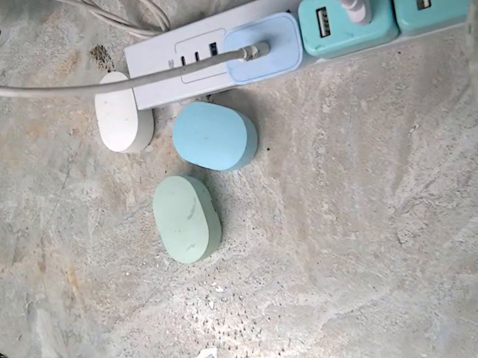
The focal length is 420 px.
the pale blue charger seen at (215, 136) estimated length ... 60 mm.
